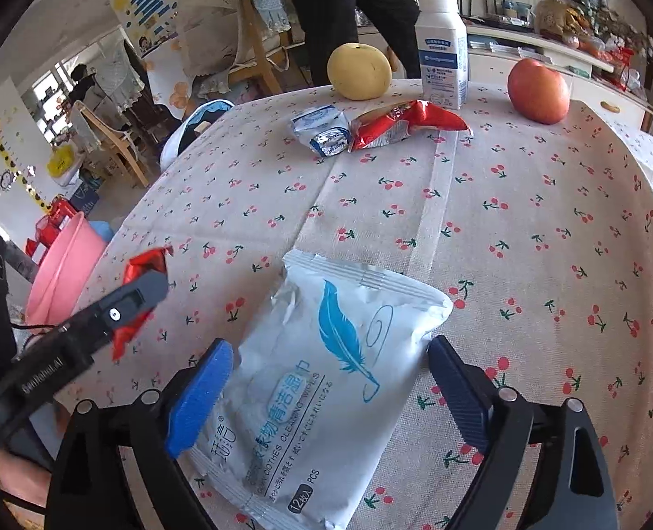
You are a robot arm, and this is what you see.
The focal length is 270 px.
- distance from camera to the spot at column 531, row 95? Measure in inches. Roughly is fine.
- 7 inches
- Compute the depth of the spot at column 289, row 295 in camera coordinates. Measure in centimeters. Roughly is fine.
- 13 centimeters
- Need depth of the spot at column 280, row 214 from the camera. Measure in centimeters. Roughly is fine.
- 20 centimeters
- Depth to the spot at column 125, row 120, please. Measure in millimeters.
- 1186 millimeters
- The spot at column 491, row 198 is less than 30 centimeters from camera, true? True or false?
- true
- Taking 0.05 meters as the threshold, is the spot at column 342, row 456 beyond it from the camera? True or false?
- true
